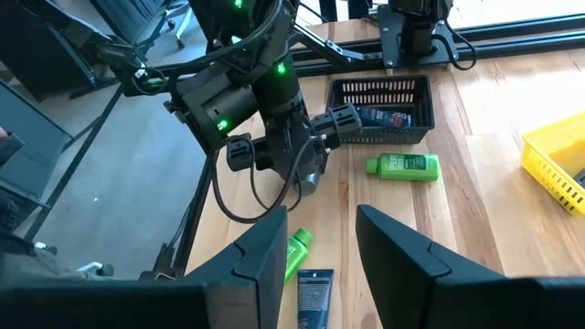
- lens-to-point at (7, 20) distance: 190.6 cm
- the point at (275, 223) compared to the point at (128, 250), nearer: The point at (275, 223)
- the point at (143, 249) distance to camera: 138.4 cm
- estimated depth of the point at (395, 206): 40.5 cm
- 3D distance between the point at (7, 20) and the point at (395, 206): 270.9 cm
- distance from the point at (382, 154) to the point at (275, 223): 36.6 cm
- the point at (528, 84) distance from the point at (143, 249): 153.1 cm
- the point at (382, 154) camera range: 42.8 cm
